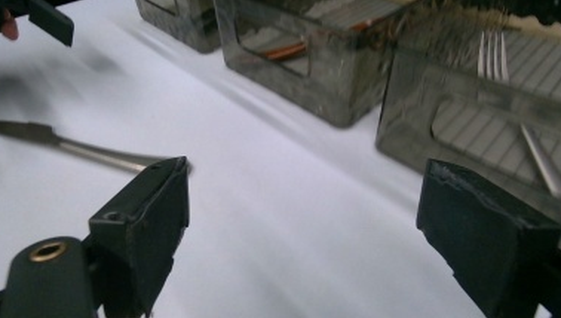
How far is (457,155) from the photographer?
181 mm

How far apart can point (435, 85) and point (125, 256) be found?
0.536 ft

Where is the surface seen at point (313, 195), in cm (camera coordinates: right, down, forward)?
(2.0, 2.2, 19.9)

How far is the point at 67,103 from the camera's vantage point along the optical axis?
0.948 ft

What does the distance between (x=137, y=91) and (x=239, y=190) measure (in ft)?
0.536

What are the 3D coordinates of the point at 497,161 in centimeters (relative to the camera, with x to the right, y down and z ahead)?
(14.2, 0.1, 21.3)

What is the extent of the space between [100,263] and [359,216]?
0.148 metres

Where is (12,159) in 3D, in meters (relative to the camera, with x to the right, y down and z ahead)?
(-0.206, 0.001, 0.241)

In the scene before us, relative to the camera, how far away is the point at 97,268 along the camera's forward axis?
63mm

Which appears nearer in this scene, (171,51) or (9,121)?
(9,121)

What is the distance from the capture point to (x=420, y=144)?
0.642 ft

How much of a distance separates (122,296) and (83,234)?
0.153 meters

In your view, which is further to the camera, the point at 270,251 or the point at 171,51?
the point at 171,51

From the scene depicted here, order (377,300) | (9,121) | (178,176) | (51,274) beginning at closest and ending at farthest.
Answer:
(51,274) < (178,176) < (377,300) < (9,121)

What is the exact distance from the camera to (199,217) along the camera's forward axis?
194 mm

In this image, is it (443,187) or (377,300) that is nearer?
(443,187)

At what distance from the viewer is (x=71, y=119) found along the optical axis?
10.70 inches

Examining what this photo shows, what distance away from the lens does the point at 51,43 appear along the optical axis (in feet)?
1.243

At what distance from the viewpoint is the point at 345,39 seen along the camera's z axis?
0.193 meters

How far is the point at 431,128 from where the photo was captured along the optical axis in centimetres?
18.4

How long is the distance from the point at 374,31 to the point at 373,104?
6.6cm

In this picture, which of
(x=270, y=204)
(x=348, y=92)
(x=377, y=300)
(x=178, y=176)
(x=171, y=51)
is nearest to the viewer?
(x=178, y=176)

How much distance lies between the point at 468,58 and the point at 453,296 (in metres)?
0.233
